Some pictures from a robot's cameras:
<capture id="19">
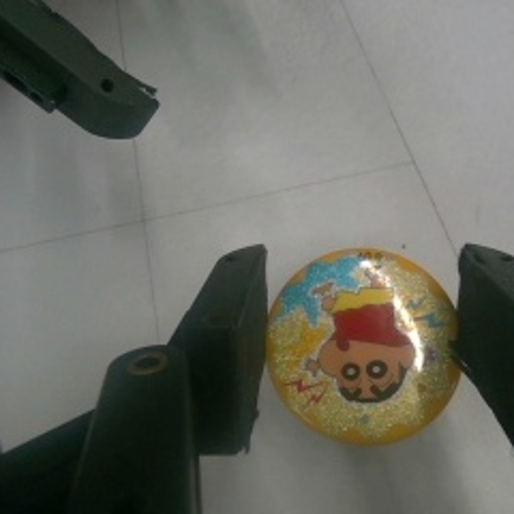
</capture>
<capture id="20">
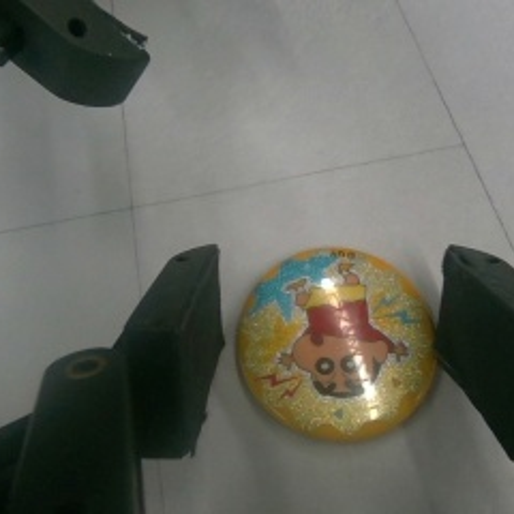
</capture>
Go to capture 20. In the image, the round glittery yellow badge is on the right.
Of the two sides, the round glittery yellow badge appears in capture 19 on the right.
